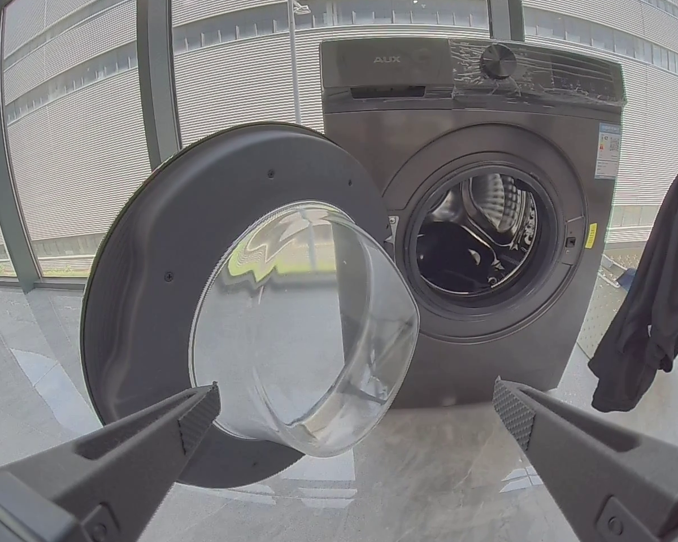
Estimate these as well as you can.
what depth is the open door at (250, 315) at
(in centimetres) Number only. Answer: 25.7
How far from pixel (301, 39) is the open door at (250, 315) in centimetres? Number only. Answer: 122.4
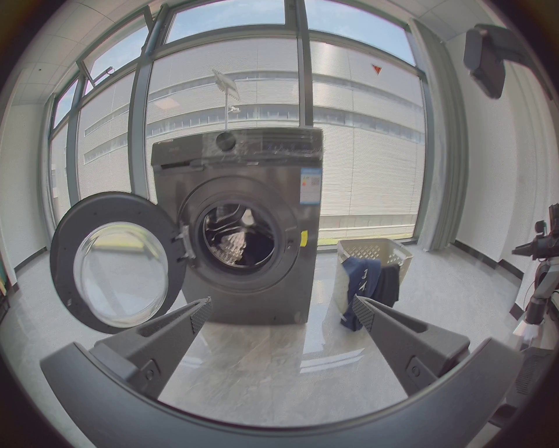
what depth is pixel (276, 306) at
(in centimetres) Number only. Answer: 61.2
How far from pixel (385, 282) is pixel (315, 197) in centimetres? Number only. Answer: 51.2
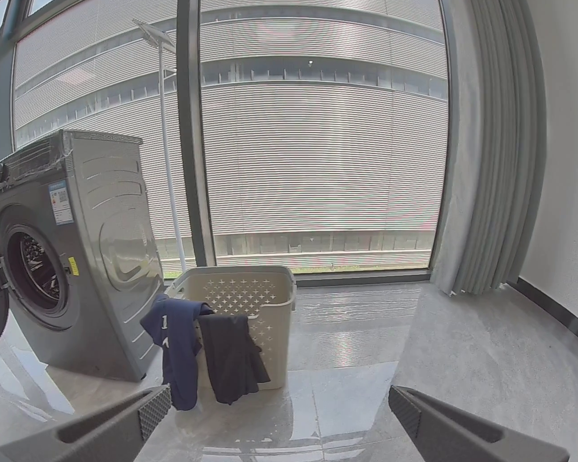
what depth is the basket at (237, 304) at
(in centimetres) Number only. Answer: 80.6
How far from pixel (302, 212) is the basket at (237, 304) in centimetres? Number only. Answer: 68.5
